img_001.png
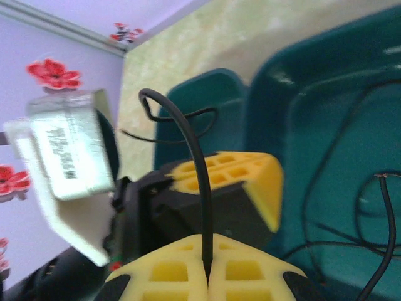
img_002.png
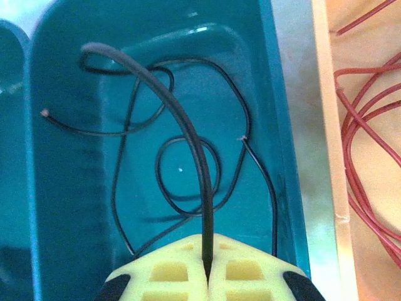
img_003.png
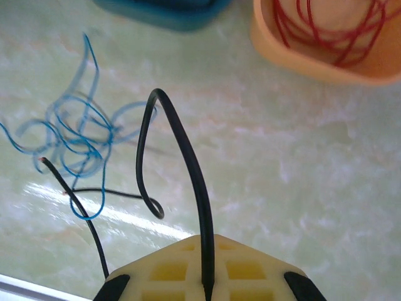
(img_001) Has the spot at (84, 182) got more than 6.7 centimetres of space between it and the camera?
Yep.
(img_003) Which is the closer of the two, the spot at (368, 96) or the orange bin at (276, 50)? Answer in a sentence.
Comparing the spot at (368, 96) and the orange bin at (276, 50), the smaller distance from the camera belongs to the orange bin at (276, 50).
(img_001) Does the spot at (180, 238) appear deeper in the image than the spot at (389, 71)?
Nope.
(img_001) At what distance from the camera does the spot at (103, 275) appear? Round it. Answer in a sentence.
In camera coordinates, the spot at (103, 275) has a depth of 12 centimetres.
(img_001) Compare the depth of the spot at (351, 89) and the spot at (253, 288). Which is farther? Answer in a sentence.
Of the spot at (351, 89) and the spot at (253, 288), the one farther from the camera is the spot at (351, 89).
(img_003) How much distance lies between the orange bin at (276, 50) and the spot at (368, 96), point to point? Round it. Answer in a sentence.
Taking depth into account, the orange bin at (276, 50) and the spot at (368, 96) are 15 centimetres apart.
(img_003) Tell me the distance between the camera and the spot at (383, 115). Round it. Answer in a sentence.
The spot at (383, 115) lies at roughly 28 centimetres from the camera.
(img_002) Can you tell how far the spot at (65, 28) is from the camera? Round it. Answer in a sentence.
Measured from the camera, the spot at (65, 28) is 17 centimetres away.
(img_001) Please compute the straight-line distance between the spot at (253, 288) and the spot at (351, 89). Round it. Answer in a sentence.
The 3D distance between the spot at (253, 288) and the spot at (351, 89) comes to 22 centimetres.
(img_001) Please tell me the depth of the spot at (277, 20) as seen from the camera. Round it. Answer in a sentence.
The spot at (277, 20) lies at roughly 29 centimetres from the camera.
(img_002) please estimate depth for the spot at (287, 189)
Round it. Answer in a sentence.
The z-distance from the camera to the spot at (287, 189) is 11 centimetres.
